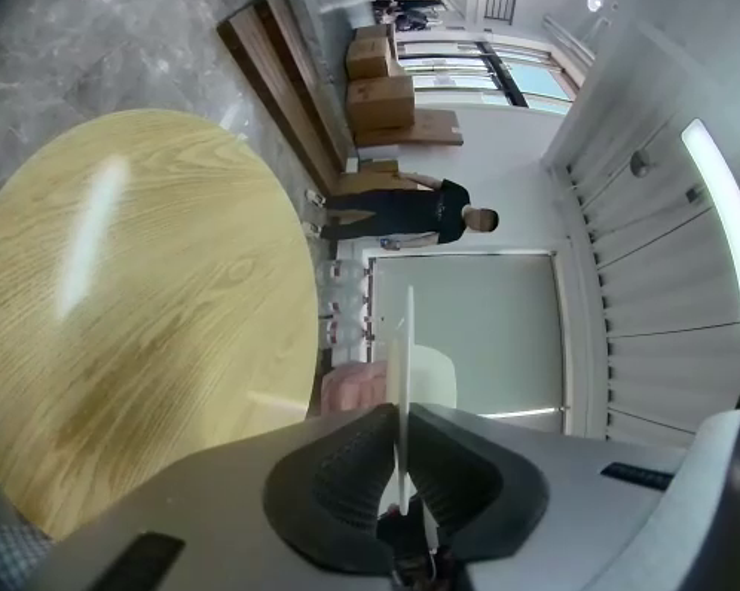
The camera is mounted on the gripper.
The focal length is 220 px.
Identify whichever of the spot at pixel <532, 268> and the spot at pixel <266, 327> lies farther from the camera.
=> spot at pixel <532, 268>
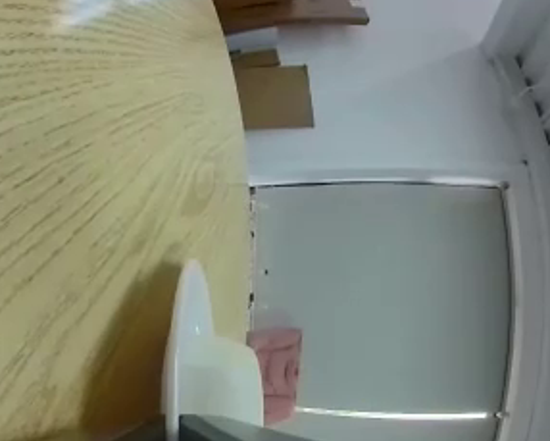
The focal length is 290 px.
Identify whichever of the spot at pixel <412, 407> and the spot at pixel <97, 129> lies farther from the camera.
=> spot at pixel <412, 407>
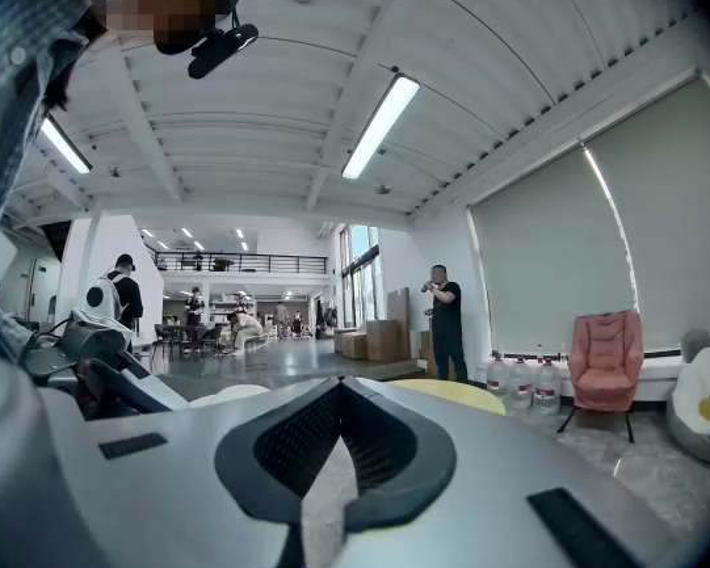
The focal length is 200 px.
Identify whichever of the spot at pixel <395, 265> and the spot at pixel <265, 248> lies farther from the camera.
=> spot at pixel <265, 248>
